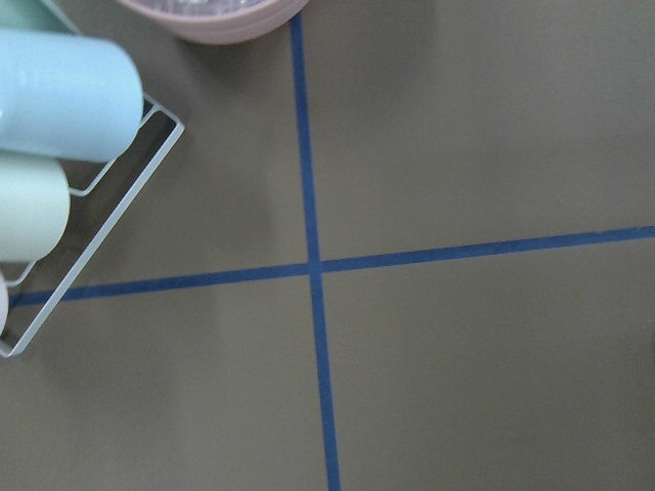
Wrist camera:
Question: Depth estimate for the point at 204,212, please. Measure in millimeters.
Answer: 390 mm

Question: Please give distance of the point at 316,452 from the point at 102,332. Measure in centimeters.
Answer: 19.7 cm

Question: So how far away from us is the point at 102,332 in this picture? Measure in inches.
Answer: 15.1 in

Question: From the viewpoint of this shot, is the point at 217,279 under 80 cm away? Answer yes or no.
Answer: yes

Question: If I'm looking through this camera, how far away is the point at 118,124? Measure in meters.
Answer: 0.292 m

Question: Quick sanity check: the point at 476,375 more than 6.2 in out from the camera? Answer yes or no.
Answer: yes

